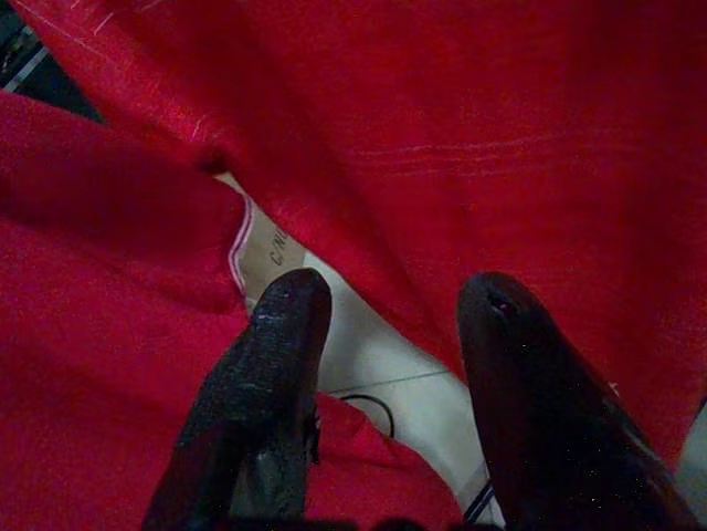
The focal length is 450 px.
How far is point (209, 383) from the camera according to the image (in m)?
0.066

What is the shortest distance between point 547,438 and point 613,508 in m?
0.011

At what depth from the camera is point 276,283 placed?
87 mm

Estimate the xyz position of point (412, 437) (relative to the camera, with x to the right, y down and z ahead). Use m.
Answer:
(0.095, 0.298, 0.777)

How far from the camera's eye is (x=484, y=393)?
86 millimetres

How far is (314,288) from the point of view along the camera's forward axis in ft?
0.290

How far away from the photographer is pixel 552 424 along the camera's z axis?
0.061 meters

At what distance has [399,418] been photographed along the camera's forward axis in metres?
0.804

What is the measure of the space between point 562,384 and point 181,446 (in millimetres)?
53

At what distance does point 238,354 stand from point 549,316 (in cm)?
5.2

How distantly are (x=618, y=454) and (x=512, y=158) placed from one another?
0.109 m

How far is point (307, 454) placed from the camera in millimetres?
70

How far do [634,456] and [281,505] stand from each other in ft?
0.153

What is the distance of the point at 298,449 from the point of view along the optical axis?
0.066 metres

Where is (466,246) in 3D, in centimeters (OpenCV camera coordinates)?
(4.8, -0.7, 20.1)

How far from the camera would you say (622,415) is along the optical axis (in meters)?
0.060

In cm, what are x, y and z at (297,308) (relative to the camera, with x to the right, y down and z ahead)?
(-1.0, 0.8, 8.0)
